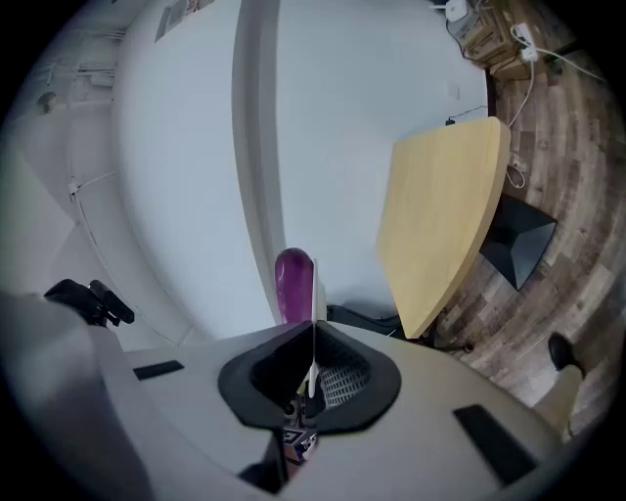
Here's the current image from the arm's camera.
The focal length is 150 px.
(1) For the log: distance between the spot at pixel <352, 187> and the spot at pixel <449, 289>? Measure in inches. Round it. Spell it out.
Solution: twenty-six inches
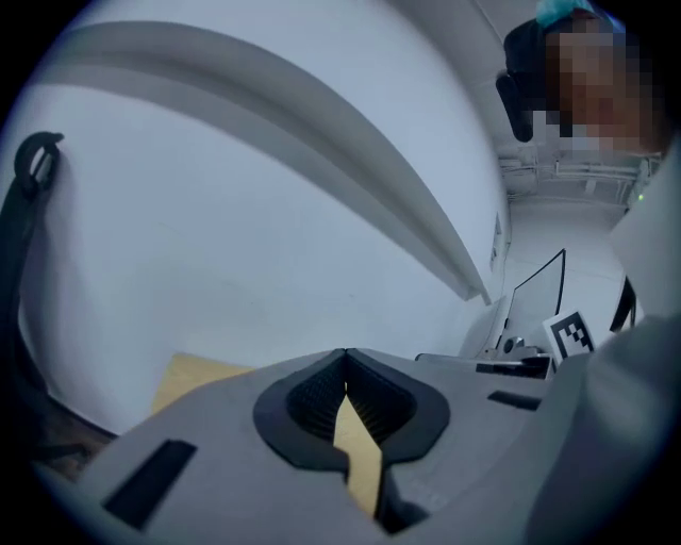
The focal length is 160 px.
(2) For the log: distance between the spot at pixel <392, 191> and the spot at pixel <280, 348>? Measure in inches. Round it. Spell it out.
Solution: twenty-eight inches
